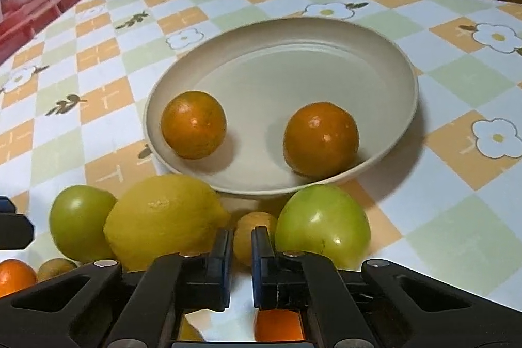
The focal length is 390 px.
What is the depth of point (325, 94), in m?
0.286
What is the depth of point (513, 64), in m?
0.271
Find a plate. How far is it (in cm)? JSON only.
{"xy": [406, 73], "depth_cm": 25.5}
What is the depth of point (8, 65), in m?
0.501
